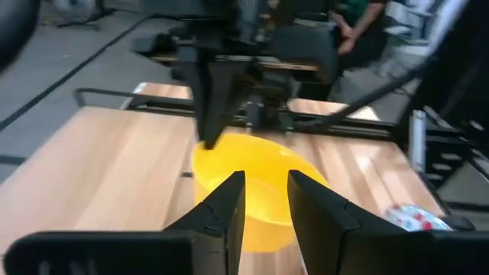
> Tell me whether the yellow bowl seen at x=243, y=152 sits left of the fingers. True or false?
true
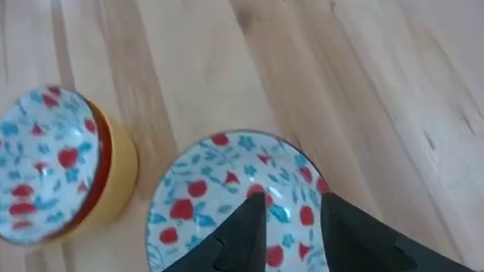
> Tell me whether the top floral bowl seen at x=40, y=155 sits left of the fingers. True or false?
true
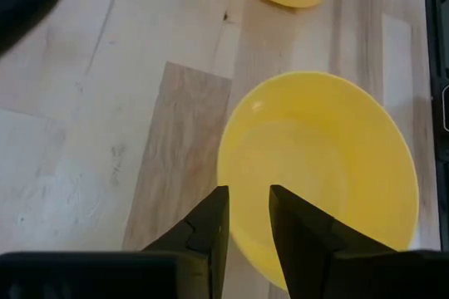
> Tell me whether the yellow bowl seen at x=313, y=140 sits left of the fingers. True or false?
false
